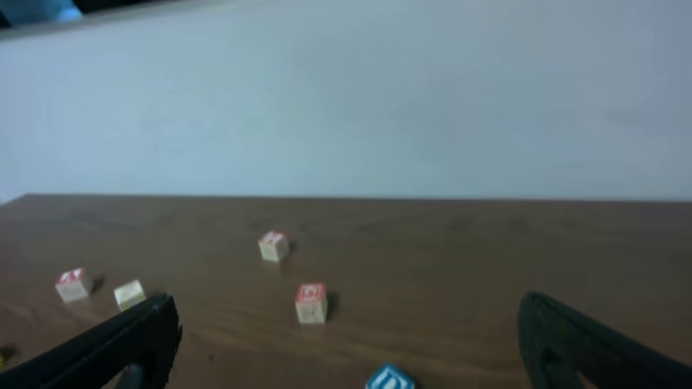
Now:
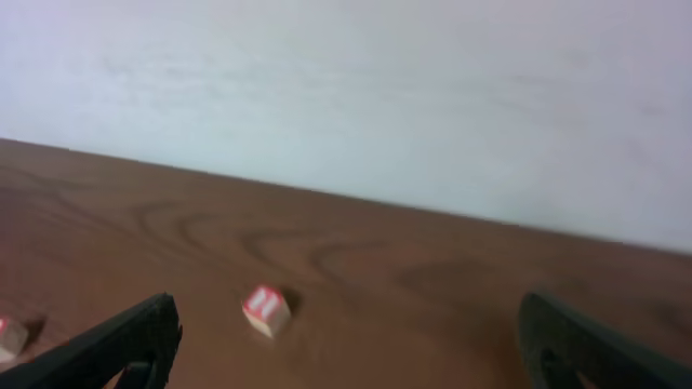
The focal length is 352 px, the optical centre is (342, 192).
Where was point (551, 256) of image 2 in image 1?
[450, 206]
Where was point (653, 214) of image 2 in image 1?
[504, 177]
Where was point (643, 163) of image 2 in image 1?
[488, 145]
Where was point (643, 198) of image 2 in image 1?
[495, 167]
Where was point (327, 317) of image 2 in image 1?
[310, 246]
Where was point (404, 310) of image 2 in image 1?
[361, 237]
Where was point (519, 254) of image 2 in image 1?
[431, 207]
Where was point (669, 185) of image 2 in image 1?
[505, 156]
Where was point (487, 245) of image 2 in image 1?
[411, 206]
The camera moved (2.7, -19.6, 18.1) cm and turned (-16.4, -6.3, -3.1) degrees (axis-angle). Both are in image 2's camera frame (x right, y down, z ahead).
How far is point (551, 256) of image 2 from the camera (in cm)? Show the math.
Match in image 1: (450, 206)
Lens distortion: small
Corrected for the turn = (450, 206) rotated by (16.4, 6.3, 3.1) degrees = (500, 109)
Shift in y = 109 − 256 = -147 px
Pixels from centre = 109 − 192 = -83 px
Depth = (focal length × move down − pixels from centre × move ahead) ÷ shift = (352 × (-19.6) − (-83) × 18.1) ÷ (-147) = (-6899.2 − (-1502.3)) ÷ (-147) = -5396.9 ÷ (-147) = 36.7 cm
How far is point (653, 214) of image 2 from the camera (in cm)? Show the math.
Match in image 1: (504, 177)
Lens distortion: small
Corrected for the turn = (504, 177) rotated by (16.4, 6.3, 3.1) degrees = (568, 79)
Shift in y = 79 − 214 = -135 px
Pixels from centre = 79 − 192 = -113 px
Depth = (focal length × move down − pixels from centre × move ahead) ÷ shift = (352 × (-19.6) − (-113) × 18.1) ÷ (-135) = (-6899.2 − (-2045.3)) ÷ (-135) = -4853.9 ÷ (-135) = 36.0 cm
